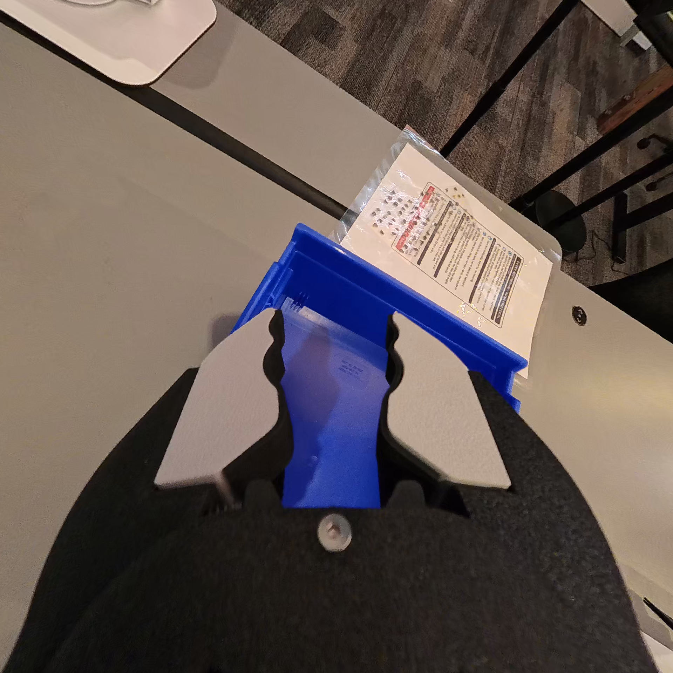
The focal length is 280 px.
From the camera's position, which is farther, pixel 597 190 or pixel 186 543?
pixel 597 190

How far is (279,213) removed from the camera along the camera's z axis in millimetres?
302

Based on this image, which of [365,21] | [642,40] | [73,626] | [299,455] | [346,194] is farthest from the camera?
[642,40]

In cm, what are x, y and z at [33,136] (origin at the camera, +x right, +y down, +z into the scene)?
(-26.0, -17.2, 24.3)

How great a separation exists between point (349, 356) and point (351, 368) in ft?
0.041

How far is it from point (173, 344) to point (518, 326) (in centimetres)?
40.8

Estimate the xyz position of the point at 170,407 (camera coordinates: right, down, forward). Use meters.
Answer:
(-0.045, 0.019, 0.076)

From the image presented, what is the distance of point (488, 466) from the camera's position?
0.064 meters

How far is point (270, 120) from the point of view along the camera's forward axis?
322mm

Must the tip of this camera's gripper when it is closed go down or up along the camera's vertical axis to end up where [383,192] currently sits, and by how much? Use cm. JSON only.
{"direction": "up", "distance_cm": 16.9}

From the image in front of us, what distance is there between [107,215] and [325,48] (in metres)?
1.691

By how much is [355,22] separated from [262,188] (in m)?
1.875

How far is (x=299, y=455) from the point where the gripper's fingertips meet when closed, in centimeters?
16.4

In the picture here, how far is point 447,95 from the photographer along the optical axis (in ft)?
5.140

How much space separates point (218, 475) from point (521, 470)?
2.63 inches

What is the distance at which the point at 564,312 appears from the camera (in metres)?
0.462

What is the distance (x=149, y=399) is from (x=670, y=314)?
40.89 inches

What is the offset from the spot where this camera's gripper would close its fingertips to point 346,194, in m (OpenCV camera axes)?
(0.012, -0.159, 0.192)

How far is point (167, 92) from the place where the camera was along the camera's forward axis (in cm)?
28.9

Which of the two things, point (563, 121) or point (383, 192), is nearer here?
point (383, 192)

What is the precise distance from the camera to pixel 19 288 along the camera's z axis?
8.61 inches

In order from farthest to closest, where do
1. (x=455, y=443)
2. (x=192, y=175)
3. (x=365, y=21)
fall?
(x=365, y=21) → (x=192, y=175) → (x=455, y=443)

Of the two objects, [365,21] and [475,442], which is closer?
[475,442]

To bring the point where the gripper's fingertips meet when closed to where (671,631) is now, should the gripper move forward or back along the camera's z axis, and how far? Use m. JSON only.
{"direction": "forward", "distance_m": 0.252}

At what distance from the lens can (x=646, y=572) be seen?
40.0 centimetres

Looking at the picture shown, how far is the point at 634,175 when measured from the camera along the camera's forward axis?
47.98 inches

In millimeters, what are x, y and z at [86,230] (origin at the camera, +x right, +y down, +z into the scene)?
(-214, -90, 241)
